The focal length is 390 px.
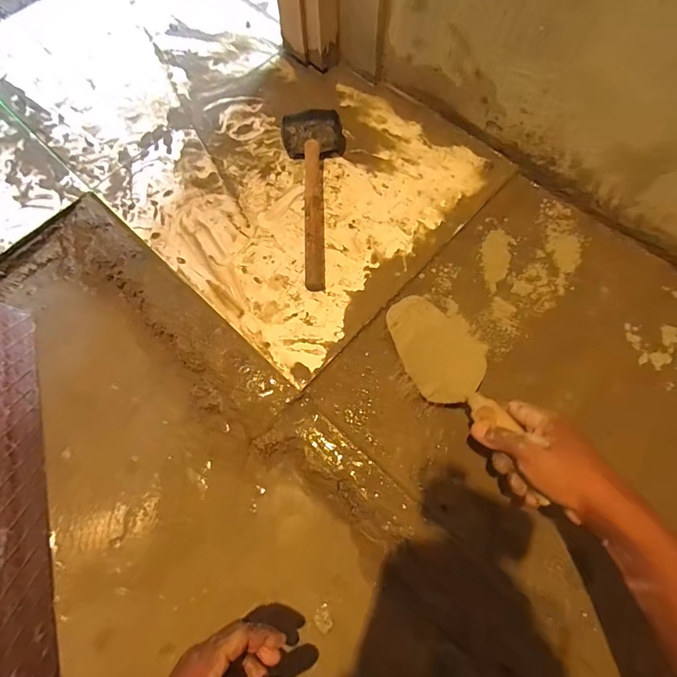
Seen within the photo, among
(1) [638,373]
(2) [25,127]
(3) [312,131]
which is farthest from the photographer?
(2) [25,127]

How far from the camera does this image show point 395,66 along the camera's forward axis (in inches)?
25.88

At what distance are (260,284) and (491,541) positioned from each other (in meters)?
0.454

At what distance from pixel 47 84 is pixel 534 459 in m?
0.986

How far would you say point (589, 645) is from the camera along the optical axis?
0.423 m

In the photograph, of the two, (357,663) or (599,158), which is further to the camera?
(599,158)

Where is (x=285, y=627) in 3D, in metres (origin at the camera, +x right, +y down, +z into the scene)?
(-0.064, 0.347, 0.465)

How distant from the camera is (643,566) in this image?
289 mm

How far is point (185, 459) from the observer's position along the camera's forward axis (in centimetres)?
53.1

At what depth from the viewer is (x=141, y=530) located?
1.665 feet

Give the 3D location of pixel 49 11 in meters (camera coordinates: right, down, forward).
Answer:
(-0.593, -0.671, 0.795)

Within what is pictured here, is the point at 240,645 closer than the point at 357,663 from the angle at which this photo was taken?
Yes

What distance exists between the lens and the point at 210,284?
577mm

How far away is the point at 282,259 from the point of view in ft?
1.940

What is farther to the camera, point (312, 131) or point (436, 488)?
point (312, 131)

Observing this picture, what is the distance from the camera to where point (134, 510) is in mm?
515

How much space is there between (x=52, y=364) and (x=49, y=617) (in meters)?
0.339

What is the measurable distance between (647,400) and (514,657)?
35.9 cm

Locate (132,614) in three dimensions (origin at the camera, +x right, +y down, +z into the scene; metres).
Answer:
(-0.251, 0.335, 0.471)

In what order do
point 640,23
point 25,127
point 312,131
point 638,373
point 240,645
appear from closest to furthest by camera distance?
1. point 240,645
2. point 640,23
3. point 638,373
4. point 312,131
5. point 25,127

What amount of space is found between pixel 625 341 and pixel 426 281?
0.941 ft

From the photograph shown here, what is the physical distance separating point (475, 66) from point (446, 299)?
1.099 feet

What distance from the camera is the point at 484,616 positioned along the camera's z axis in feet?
1.452
